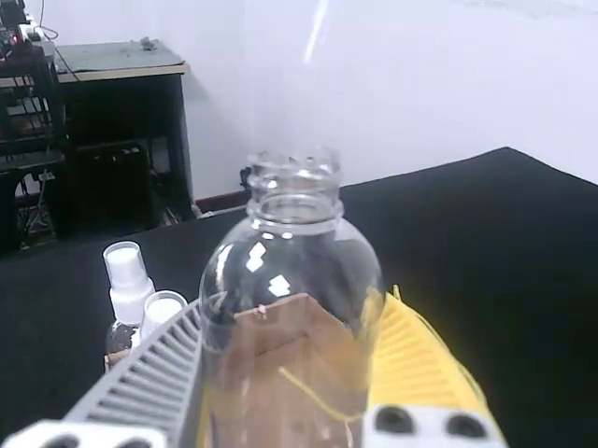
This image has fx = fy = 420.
**Question:** Judging from the image, how far is the plain white wall at (x=439, y=84) from the dark desk at (x=176, y=117)? (Unit: cm) Number only.
**Answer:** 133.9

**Question:** Who's closer to the camera, the plain white wall at (x=439, y=84) or the spot at (x=45, y=342)?
**Answer:** spot at (x=45, y=342)

**Question:** please estimate depth for the dark desk at (x=176, y=117)
(Unit: cm) Number only.
**Answer:** 195.4

**Question:** From where the camera stands, is the spot at (x=548, y=329) or the spot at (x=303, y=288) closer?
**Answer:** spot at (x=303, y=288)

**Question:** From where this photo was taken, how far away is the spot at (x=257, y=86)? (Unit: cm) Number only.
**Answer:** 166.7

**Question:** Which is the far one, the spot at (x=407, y=105) or the spot at (x=276, y=93)?
**Answer:** spot at (x=276, y=93)

**Question:** Tell me the distance from the viewpoint to the spot at (x=412, y=134). (Unit: cm) Number only.
**Answer:** 103.3

